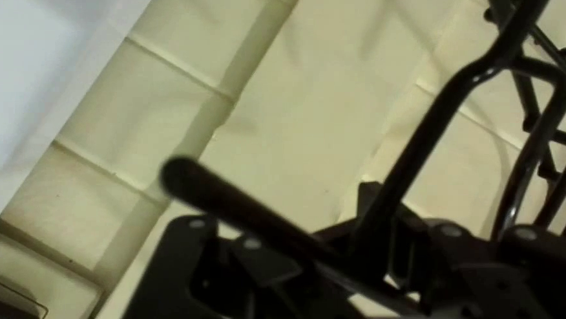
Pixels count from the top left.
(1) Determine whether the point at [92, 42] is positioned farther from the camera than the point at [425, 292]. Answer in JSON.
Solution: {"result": true}
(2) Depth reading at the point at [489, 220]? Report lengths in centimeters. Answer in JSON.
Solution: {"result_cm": 34.3}
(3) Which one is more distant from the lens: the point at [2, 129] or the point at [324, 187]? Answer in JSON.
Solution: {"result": "point at [324, 187]"}
